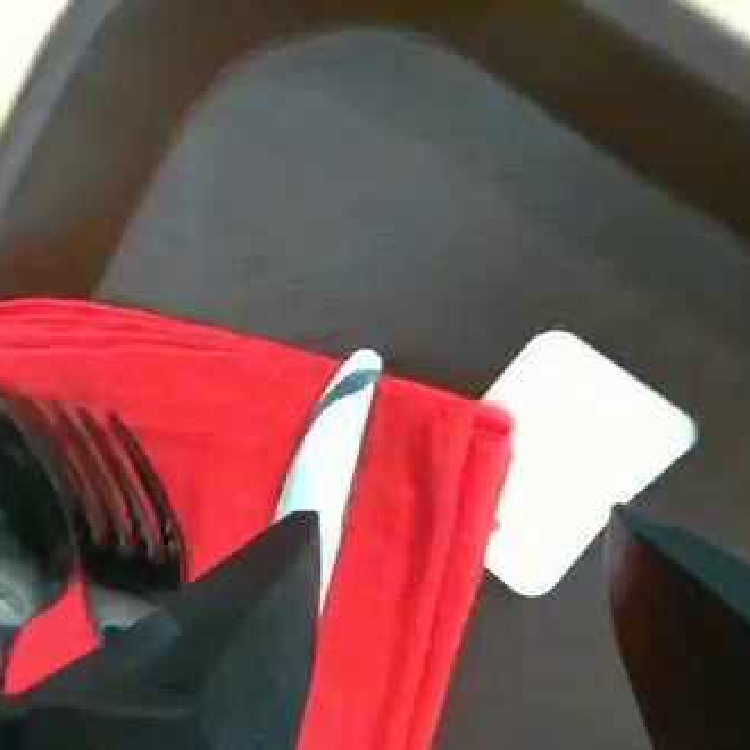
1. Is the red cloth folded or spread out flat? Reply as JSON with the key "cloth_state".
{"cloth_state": "folded"}
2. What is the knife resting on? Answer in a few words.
On the red cloth
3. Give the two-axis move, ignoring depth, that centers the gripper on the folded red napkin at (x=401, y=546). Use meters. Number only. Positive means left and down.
(+0.009, +0.023)
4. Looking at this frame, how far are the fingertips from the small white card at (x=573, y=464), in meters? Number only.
0.046
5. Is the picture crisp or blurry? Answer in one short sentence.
The picture is somewhat blurry, with soft edges and little fine detail.
